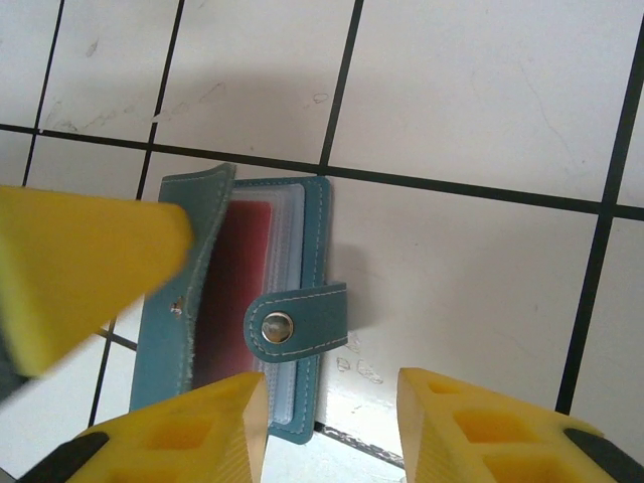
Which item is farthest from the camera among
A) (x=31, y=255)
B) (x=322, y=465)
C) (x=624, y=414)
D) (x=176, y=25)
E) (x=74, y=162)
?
(x=74, y=162)

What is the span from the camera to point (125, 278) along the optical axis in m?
0.081

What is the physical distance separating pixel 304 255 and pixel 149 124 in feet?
0.382

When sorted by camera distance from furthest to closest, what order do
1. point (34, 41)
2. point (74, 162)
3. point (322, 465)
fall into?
point (34, 41)
point (74, 162)
point (322, 465)

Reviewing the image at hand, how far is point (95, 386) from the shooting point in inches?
8.13

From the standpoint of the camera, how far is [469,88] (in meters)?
0.142

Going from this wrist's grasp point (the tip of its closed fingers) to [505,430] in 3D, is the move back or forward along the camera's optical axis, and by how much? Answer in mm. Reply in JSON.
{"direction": "back", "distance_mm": 24}

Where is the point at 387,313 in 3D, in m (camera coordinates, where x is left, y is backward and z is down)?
(-0.025, -0.147, 0.025)

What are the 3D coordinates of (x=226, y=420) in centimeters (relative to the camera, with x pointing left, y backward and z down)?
(1.6, -6.8, 3.0)

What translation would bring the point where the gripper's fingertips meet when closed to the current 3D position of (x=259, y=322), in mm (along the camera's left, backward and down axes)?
(21, -28, -11)

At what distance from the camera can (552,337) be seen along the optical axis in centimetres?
12.5

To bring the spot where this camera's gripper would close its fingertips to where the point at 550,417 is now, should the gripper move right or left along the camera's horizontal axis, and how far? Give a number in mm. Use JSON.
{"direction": "right", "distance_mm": 36}

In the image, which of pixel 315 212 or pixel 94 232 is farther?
pixel 315 212

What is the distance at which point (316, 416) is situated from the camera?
154 mm

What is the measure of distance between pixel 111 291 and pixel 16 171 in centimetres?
23.4

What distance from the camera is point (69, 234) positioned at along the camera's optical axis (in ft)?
0.238

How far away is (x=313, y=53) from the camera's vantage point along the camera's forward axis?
0.554 feet

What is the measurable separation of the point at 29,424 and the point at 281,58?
0.796 ft

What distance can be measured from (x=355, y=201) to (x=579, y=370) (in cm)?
9.3

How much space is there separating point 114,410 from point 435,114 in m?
0.205

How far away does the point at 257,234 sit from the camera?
0.166 m

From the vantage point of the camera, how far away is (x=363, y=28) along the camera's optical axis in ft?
0.526

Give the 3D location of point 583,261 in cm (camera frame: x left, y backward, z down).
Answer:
(-8.2, -12.4, 0.5)

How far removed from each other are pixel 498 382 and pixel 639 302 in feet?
0.157

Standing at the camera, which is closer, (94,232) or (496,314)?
(94,232)

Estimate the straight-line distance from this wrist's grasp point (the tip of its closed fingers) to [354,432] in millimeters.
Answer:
67

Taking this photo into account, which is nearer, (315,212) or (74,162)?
(315,212)
